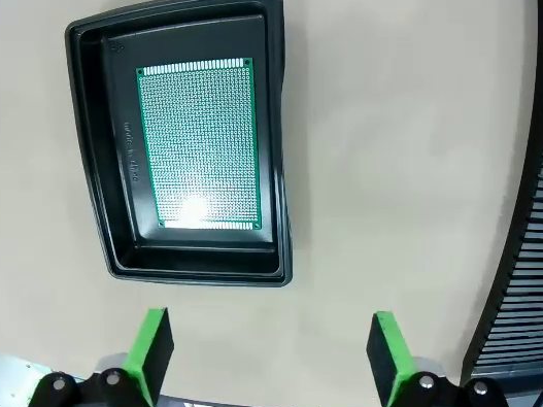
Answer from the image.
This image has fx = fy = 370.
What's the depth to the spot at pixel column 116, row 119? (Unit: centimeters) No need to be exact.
Depth: 25cm.
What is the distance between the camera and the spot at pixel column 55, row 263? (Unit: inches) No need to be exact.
It's about 12in away.
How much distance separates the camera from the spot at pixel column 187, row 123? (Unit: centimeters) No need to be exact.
It's about 24cm away.
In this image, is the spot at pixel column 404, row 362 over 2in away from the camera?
yes
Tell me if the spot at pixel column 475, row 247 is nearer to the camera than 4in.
no
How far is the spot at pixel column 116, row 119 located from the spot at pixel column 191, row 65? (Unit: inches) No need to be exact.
Straight line: 3in.
